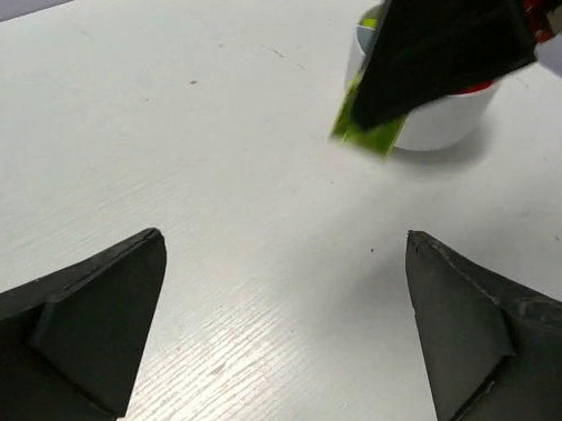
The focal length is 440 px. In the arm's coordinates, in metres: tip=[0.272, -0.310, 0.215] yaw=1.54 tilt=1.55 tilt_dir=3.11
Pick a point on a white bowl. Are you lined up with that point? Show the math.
White bowl: at (441, 120)
Going straight down, the gripper lands at: (254, 389)
Gap right in the picture ≈ 0.150 m
Gap up in the picture ≈ 0.218 m
Picture right, in the arm's axes = (cos(yaw), sin(yaw)) = (cos(1.54), sin(1.54)) = (0.031, 1.000)
Picture up, in the arm's axes = (-sin(yaw), cos(yaw)) = (-1.000, 0.031)
Move = gap right × picture right + gap up × picture up = 0.150 × (0.031, 1.000) + 0.218 × (-1.000, 0.031) = (-0.213, 0.157) m
New position = tip + move = (0.272, -0.310) + (-0.213, 0.157) = (0.059, -0.153) m
Length of the move = √((-0.213)² + 0.157²) = 0.265 m
Lined up (within 0.02 m)? 0.265 ≥ 0.02, so no
